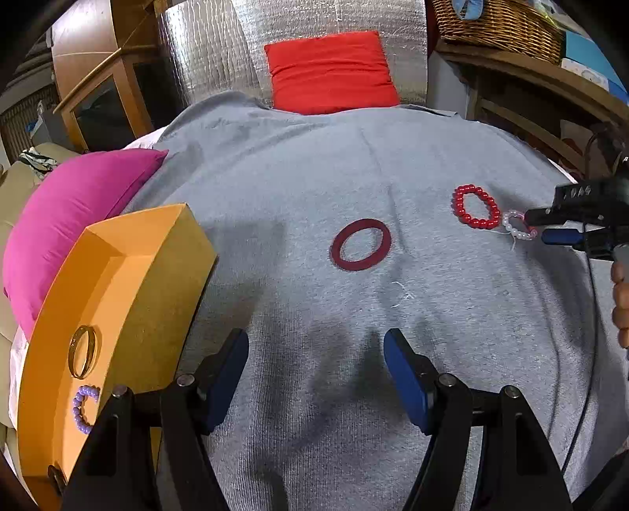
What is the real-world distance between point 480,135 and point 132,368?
24.44 inches

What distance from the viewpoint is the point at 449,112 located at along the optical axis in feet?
1.647

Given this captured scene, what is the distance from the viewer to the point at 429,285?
159mm

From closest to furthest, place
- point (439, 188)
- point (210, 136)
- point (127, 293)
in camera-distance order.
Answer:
point (127, 293) → point (439, 188) → point (210, 136)

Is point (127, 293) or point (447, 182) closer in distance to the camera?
point (127, 293)

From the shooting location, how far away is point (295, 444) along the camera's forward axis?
4.27 inches

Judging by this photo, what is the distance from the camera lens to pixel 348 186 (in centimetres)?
25.3

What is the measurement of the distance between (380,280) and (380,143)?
0.875 ft

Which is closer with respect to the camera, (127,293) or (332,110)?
(127,293)

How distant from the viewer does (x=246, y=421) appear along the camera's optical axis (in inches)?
4.72

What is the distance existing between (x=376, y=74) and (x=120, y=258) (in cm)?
82.1

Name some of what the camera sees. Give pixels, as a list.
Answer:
- gold bangle (83,352)
- purple bead bracelet (83,408)

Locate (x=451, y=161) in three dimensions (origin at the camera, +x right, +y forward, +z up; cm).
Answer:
(19.5, 27.7, 15.4)

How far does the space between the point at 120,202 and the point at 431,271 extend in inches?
16.64

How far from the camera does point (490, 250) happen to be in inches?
6.72

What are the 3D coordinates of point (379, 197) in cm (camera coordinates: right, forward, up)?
(6.7, 23.1, 7.4)

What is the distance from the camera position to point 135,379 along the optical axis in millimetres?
108

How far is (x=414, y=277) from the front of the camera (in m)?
0.166
